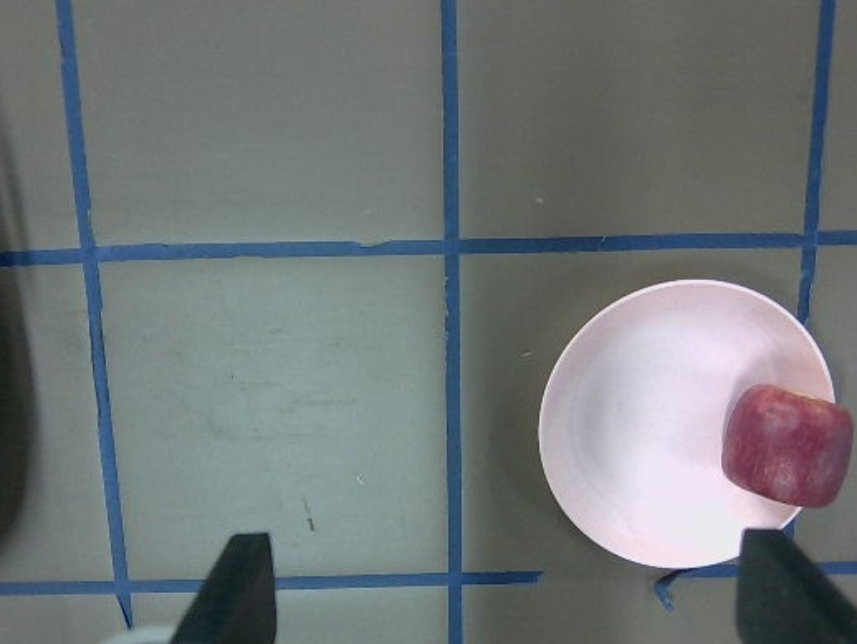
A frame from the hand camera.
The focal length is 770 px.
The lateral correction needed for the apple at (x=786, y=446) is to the right.
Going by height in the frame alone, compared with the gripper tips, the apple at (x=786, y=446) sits higher.
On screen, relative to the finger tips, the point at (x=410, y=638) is lower.
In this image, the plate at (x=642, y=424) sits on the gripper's right.
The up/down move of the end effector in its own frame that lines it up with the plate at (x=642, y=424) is 8 centimeters down.
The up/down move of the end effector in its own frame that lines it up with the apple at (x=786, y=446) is 7 centimeters down.
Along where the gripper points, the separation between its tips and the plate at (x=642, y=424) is 37 centimeters.
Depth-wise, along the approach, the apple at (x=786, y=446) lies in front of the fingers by 31 centimeters.
